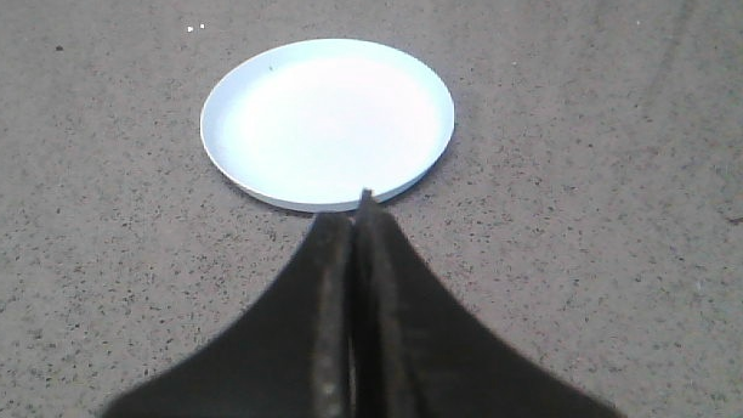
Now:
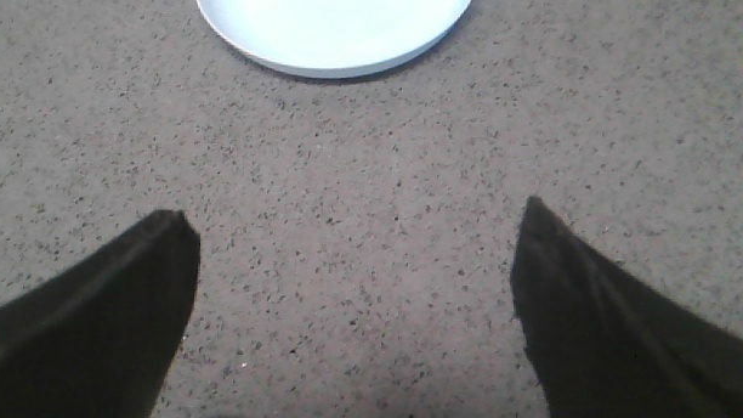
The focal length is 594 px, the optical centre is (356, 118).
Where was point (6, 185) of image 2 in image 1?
[7, 310]
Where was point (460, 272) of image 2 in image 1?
hidden
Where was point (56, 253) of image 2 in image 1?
[48, 380]
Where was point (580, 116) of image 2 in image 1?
[547, 253]
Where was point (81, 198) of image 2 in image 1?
[78, 325]
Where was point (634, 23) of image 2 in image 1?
[593, 169]
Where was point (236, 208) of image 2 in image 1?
hidden
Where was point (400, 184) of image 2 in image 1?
hidden
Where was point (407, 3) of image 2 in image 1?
[390, 145]
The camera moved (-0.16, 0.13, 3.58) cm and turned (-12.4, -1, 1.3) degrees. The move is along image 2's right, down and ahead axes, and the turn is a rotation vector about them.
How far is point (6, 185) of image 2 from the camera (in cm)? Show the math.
Same point in image 1: (7, 310)
Lens distortion: small
Corrected for the turn = (7, 310) rotated by (12.4, 1, -1.3) degrees = (39, 181)
Disparity in x = 39 − 6 = 33 px
Pixels from centre = 39 − 356 = -317 px
Depth = (focal length × move right − pixels from centre × move ahead) / disparity = (594 × (-0.16) − (-317) × 3.58) / 33 = (-95.04 − (-1134.86)) / 33 = 1039.82 / 33 = 31.5 cm
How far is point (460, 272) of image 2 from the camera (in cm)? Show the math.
Same point in image 1: hidden, so can't triangulate
Depth ≈ 27.7 cm
